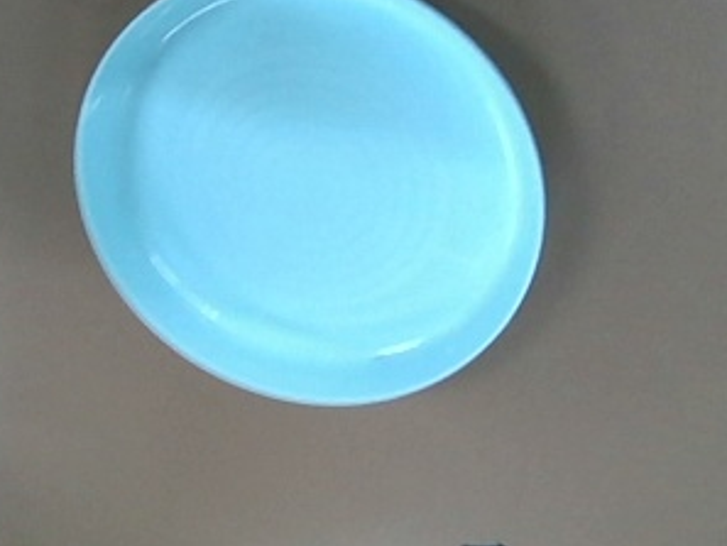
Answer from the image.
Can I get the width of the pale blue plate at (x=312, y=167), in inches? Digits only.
7.2

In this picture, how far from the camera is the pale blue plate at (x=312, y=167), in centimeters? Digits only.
37.2

